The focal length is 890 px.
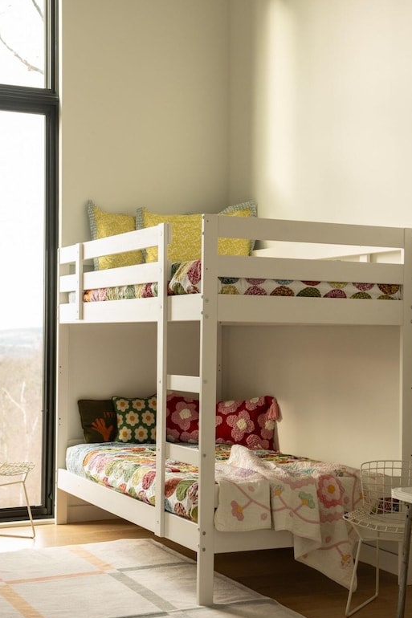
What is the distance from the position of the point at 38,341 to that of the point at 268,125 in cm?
166

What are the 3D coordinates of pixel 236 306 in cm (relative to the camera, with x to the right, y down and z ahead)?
(11, -1, 315)

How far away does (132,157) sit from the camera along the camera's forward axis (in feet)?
16.0

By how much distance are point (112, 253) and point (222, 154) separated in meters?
1.41

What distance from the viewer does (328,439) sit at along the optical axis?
13.3 feet

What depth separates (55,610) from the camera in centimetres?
307

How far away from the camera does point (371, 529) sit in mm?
3064

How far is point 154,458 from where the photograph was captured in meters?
3.98

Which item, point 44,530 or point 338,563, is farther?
point 44,530

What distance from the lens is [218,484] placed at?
10.4 ft

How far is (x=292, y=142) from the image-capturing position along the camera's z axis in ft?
14.6

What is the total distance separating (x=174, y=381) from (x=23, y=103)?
2042 millimetres

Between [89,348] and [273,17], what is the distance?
198 cm

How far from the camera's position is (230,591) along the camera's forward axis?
3316 millimetres

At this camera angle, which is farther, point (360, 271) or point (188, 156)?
point (188, 156)

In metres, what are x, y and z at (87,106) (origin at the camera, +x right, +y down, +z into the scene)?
(-0.63, -1.08, 4.77)

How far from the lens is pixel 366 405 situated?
3.84 m

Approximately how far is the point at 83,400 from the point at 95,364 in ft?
0.66

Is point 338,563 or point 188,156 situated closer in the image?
point 338,563

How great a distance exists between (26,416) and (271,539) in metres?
1.87

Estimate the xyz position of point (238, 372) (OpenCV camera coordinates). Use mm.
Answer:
(176, 345, 4887)
